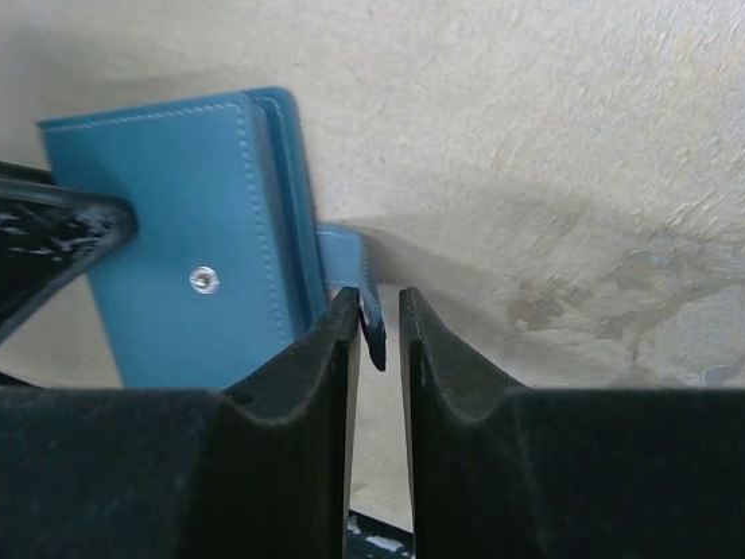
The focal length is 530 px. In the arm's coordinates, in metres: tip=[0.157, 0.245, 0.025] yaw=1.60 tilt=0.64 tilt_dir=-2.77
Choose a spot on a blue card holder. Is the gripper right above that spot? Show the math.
Blue card holder: at (222, 276)
Going straight down, the gripper lands at: (392, 279)
Gap right in the image ~ -0.046 m
Gap up in the image ~ 0.004 m
Image right, in the arm's axes = (cos(yaw), sin(yaw)) = (cos(1.60), sin(1.60)) = (-0.029, 1.000)
Image up, in the arm's axes = (-sin(yaw), cos(yaw)) = (-1.000, -0.029)
Move = gap right * image right + gap up * image up = -0.046 * (-0.029, 1.000) + 0.004 * (-1.000, -0.029) = (-0.003, -0.046) m
New position = tip + move = (0.157, 0.245) + (-0.003, -0.046) = (0.154, 0.199) m
Length of the move = sqrt((-0.003)**2 + (-0.046)**2) = 0.046 m
Lined up (within 0.02 m)? 0.046 >= 0.02, so no
